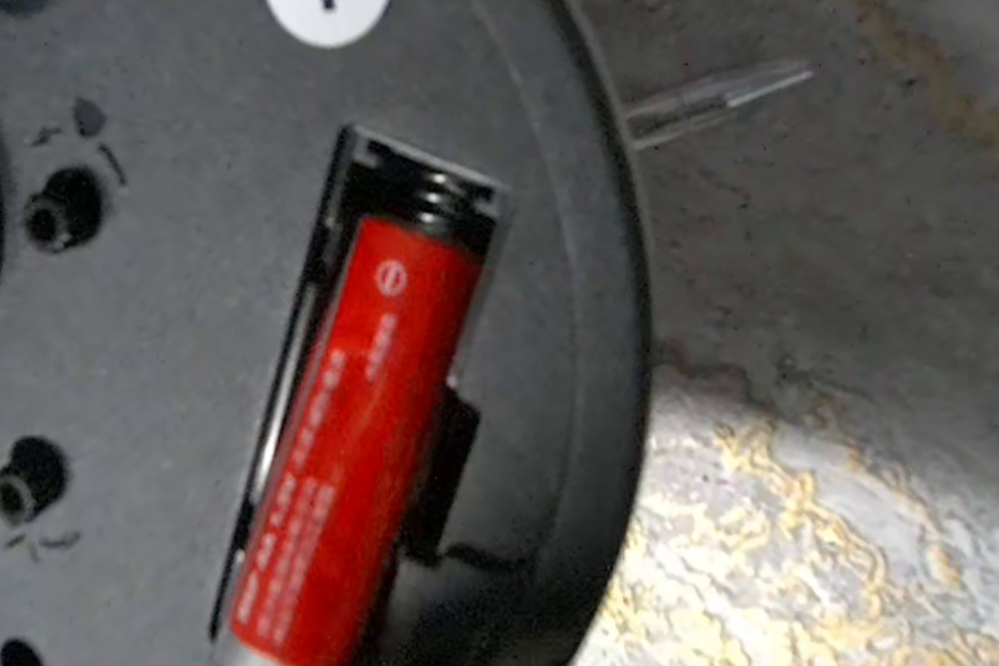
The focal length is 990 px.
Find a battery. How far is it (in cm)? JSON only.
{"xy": [366, 392], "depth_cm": 9.3}
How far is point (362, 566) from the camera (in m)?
0.097
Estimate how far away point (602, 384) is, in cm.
9.1
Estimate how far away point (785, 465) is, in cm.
13.4
